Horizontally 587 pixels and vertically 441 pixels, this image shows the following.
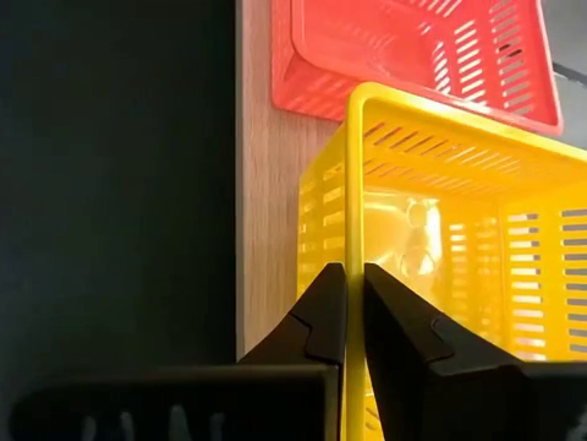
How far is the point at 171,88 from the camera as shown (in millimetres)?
217

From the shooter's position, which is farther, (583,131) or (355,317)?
(583,131)

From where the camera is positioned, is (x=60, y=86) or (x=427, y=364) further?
(x=60, y=86)

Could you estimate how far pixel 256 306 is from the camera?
6.83 inches

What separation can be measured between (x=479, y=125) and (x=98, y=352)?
18.3 centimetres

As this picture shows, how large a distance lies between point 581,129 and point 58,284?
8.280 feet

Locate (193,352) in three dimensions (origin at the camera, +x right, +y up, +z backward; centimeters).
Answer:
(-4.9, -6.5, -20.0)

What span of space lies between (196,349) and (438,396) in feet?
0.548

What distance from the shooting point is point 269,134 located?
18.9 centimetres

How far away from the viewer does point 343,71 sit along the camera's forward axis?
0.161 meters

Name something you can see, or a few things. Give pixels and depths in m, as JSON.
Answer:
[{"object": "orange basket", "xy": [424, 55], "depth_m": 0.275}, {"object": "shelf", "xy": [264, 184], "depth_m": 0.184}]

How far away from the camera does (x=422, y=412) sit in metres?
0.059

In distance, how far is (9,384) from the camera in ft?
0.560

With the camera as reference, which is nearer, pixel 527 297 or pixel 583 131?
pixel 527 297

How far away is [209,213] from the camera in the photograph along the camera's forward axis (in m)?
0.215

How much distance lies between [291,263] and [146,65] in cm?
13.0

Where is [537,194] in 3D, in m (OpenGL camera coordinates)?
(0.120, 0.013, -0.187)

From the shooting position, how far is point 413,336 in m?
0.066
